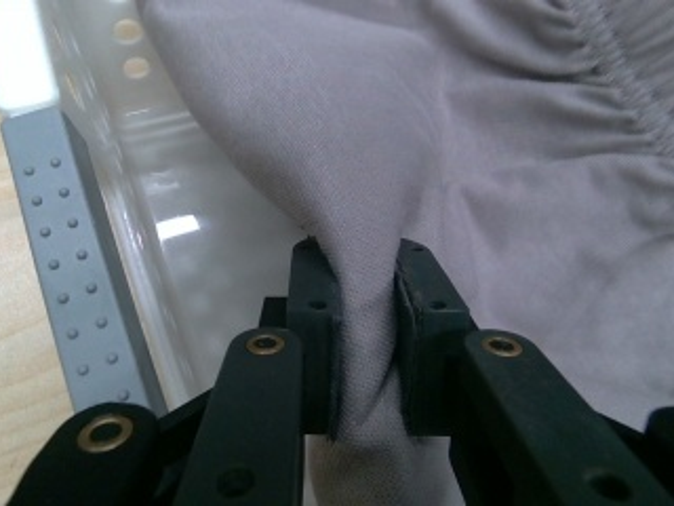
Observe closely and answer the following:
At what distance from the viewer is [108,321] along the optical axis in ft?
0.237

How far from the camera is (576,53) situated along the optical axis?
0.165 metres

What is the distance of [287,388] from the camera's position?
0.062 meters

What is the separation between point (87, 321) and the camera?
0.071m

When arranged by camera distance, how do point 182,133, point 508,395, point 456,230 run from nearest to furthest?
point 508,395
point 456,230
point 182,133

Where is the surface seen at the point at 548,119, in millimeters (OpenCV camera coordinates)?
(75, -48, 165)

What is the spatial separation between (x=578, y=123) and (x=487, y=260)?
6.3cm

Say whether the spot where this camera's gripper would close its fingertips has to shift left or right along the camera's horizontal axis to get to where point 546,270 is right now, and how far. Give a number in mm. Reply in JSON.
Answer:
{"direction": "right", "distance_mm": 62}

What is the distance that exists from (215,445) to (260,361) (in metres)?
0.017

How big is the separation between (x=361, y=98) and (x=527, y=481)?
0.096 m

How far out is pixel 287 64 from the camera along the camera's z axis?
10.8cm

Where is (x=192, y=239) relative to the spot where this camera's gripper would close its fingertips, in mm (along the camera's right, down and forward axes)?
(-57, -12, 49)

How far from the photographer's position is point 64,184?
0.255ft

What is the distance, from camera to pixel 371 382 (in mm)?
83

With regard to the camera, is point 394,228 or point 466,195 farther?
point 466,195

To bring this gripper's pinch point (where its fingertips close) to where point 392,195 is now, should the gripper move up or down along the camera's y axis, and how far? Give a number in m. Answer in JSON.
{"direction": "up", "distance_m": 0.021}

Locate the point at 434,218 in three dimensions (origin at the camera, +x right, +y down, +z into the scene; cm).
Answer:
(2.9, -1.0, 13.9)

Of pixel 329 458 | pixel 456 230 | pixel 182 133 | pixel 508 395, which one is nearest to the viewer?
pixel 508 395

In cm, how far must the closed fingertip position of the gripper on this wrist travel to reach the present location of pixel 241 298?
6.1

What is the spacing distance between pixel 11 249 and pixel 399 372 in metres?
0.138

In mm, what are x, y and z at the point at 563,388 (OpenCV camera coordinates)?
(30, 18, 62)

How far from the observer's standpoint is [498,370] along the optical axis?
6.6 cm

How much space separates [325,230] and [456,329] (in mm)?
32

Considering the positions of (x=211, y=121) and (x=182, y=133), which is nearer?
(x=211, y=121)

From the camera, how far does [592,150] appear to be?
0.543 ft

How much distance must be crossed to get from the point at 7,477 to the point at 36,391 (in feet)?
0.079

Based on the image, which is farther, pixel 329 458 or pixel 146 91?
pixel 146 91
